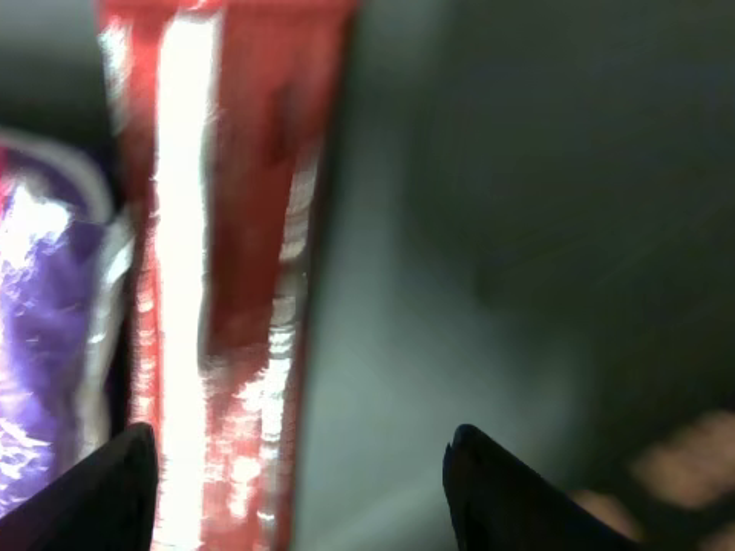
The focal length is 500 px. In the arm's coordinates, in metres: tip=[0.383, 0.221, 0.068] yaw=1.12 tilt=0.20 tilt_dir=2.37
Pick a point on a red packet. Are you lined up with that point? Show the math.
Red packet: pixel (222, 68)
Where the gripper would land: (286, 369)
Error right in the picture ≈ -0.013 m
Error up in the picture ≈ 0.073 m
Picture right, in the arm's axes = (cos(yaw), sin(yaw)) = (cos(1.12), sin(1.12)) = (0.436, 0.900)
Picture up, in the arm's axes = (-sin(yaw), cos(yaw)) = (-0.900, 0.436)
Move = error right · picture right + error up · picture up = -0.013 · (0.436, 0.900) + 0.073 · (-0.900, 0.436) = (-0.071, 0.020) m
Goal = tip + move = (0.383, 0.221) + (-0.071, 0.020) = (0.312, 0.241) m
Distance to move = √((-0.071)² + 0.020²) = 0.074 m
Lined up (within 0.02 m)? 0.074 ≥ 0.02, so no
